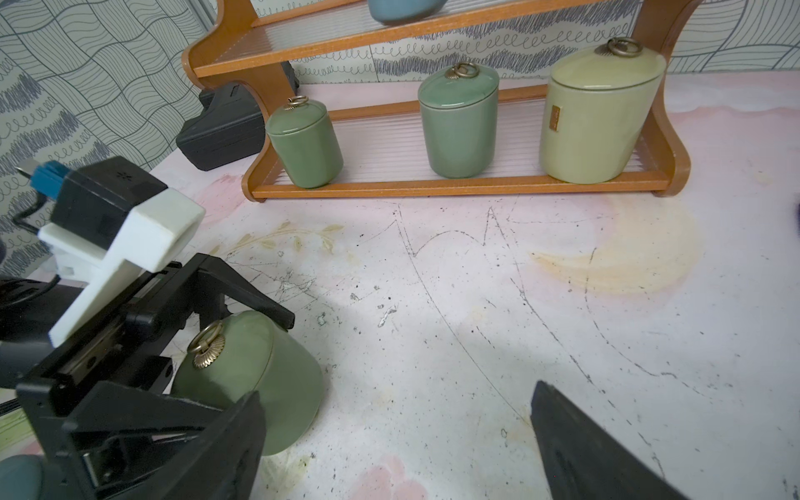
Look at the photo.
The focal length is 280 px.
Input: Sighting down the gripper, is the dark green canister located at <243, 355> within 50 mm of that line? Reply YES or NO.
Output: NO
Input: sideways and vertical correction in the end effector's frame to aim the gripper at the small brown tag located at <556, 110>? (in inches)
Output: 5.4 in to the right; 3.0 in up.
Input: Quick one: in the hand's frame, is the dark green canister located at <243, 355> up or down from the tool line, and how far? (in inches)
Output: 2.0 in down.
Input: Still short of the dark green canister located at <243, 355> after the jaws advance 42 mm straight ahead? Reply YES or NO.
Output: YES
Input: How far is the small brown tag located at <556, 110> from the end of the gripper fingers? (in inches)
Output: 10.1 in.
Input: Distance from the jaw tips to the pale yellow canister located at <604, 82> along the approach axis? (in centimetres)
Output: 18.1 cm.
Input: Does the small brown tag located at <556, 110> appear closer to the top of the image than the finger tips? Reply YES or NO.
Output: YES.
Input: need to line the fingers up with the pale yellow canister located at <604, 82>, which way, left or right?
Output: right
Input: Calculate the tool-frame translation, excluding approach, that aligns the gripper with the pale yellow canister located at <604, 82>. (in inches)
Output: 6.2 in to the right; 3.8 in up.
